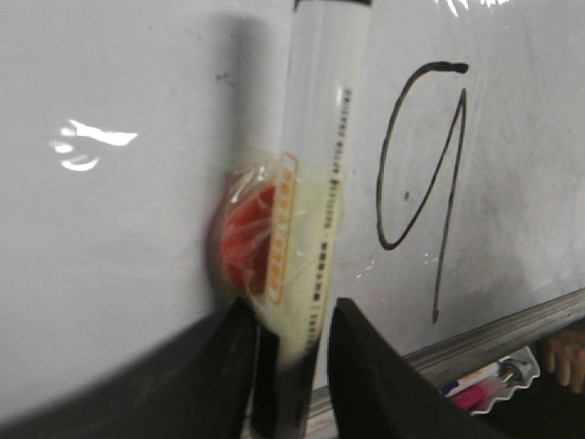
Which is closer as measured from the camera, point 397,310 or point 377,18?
point 377,18

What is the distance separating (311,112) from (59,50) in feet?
0.162

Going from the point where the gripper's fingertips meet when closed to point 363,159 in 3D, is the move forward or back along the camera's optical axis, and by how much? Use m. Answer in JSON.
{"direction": "forward", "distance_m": 0.027}

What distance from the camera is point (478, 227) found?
20.0cm

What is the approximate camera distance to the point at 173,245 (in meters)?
0.110

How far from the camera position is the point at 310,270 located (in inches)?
3.84

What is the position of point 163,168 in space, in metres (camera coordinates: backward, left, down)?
(-0.104, 0.030, -0.007)

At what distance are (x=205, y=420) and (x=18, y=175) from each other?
0.058m

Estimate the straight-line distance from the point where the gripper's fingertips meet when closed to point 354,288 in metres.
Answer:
0.046

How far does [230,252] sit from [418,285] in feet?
0.320

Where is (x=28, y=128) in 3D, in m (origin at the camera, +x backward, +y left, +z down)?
(-0.087, 0.050, -0.014)

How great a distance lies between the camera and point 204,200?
112 mm

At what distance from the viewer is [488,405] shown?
0.443m

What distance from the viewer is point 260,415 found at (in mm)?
103

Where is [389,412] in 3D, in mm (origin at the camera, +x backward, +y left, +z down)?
(-68, -14, 31)

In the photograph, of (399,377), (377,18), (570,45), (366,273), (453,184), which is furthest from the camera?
(570,45)

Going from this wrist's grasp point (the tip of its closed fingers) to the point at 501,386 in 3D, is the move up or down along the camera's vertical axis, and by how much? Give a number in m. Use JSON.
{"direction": "down", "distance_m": 0.158}

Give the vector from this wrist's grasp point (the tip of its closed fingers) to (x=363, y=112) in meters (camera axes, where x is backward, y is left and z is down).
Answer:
(-0.022, -0.022, -0.060)

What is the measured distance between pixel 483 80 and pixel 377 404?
144 millimetres

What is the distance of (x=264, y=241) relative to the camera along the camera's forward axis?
0.108 m

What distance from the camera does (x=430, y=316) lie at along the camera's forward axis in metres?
0.192

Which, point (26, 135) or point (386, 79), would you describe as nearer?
point (26, 135)

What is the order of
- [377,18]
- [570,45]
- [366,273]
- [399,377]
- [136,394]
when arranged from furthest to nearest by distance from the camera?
[570,45] → [366,273] → [377,18] → [136,394] → [399,377]

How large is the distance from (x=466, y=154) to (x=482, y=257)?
56 millimetres

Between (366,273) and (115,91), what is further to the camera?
(366,273)

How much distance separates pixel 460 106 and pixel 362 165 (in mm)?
53

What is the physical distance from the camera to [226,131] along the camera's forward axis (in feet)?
0.365
